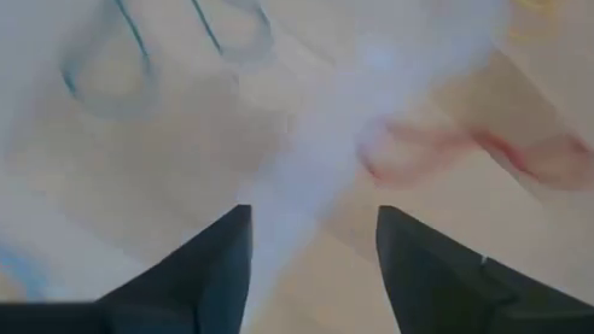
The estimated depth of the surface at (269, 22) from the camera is 19.4 centimeters.
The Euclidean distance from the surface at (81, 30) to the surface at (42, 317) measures 17.9 centimeters.
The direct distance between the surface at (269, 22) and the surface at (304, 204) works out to 9.8 centimeters.
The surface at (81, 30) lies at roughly 17.5 centimeters from the camera.
